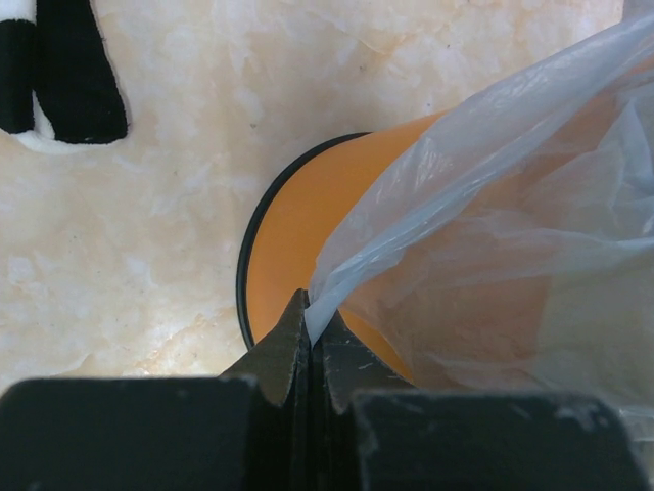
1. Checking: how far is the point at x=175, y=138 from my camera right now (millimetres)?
288 millimetres
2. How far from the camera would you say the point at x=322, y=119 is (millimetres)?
331 millimetres
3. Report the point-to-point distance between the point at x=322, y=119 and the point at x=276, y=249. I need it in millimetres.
118 millimetres
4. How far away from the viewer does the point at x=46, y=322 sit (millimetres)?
262 millimetres
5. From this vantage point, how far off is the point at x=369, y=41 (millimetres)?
343 millimetres
